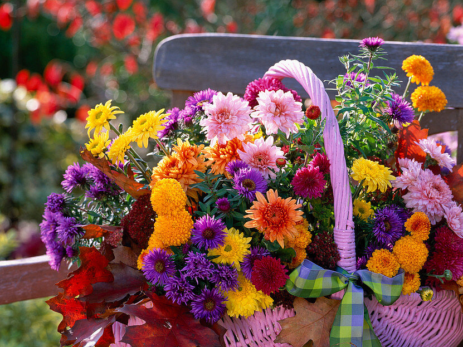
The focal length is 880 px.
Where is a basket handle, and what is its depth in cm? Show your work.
Position in the image: (332, 153)
Opposite edges: (298, 61), (354, 270)
Size in pixels = √((354 - 298)² + (270 - 61)²) = 216 px
Physical size ≈ 23.9 cm
Distance = focal length × physical size / size in pixels = 880 × 23.9 / 216 = 97.4 cm
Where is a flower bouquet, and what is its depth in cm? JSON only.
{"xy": [273, 254], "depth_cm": 99.1}
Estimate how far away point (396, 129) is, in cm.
109.5
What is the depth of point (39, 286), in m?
1.307
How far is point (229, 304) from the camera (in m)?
0.967
